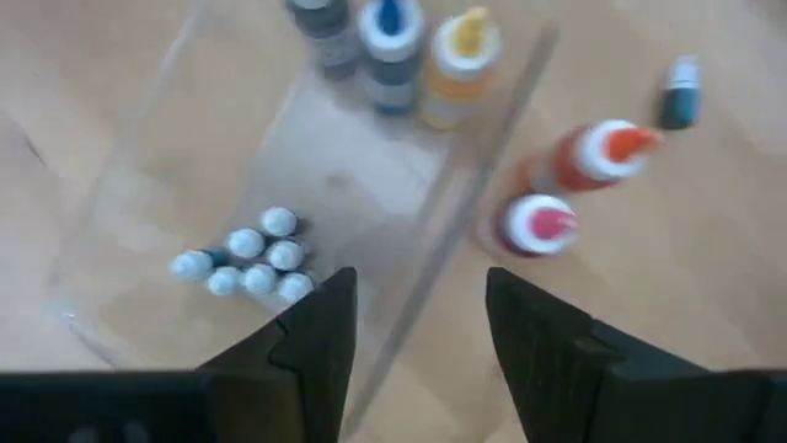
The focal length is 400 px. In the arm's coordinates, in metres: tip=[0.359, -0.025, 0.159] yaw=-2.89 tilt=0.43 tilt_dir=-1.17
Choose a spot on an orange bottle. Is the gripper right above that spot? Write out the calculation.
Orange bottle: pixel (590, 155)
Spot straight below the gripper: (424, 261)
Offset right in the image ≈ 0.078 m
Offset up in the image ≈ 0.053 m
Image right, in the arm's axes = (cos(yaw), sin(yaw)) = (cos(-2.89), sin(-2.89)) = (-0.969, -0.249)
Image up, in the arm's axes = (-sin(yaw), cos(yaw)) = (0.249, -0.969)
Move = offset right * image right + offset up * image up = 0.078 * (-0.969, -0.249) + 0.053 * (0.249, -0.969) = (-0.062, -0.071) m
Target = tip + move = (0.359, -0.025) + (-0.062, -0.071) = (0.297, -0.096) m
Length of the move = sqrt((-0.062)^2 + (-0.071)^2) = 0.094 m
Lined up (within 0.02 m)? 0.094 >= 0.02, so no
